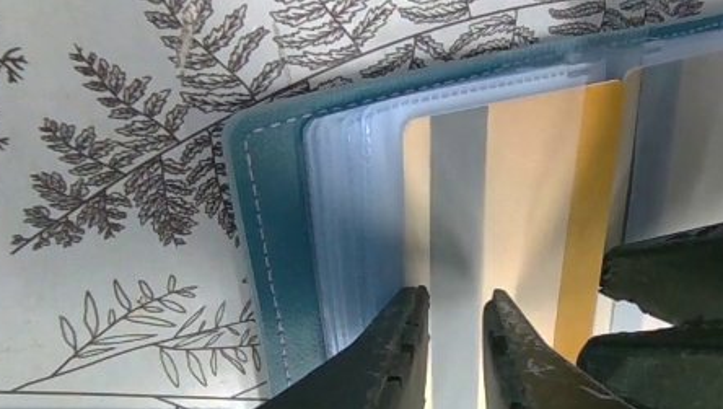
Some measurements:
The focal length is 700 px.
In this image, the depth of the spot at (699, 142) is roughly 16.9 centimetres.
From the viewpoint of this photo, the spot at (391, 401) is 8.9 centimetres away.
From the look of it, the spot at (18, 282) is 12.1 centimetres from the camera.
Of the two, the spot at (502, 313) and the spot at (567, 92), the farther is the spot at (567, 92).
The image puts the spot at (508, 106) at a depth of 13.9 centimetres.
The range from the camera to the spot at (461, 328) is 15.9 centimetres.
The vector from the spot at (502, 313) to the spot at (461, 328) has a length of 3.8 centimetres.
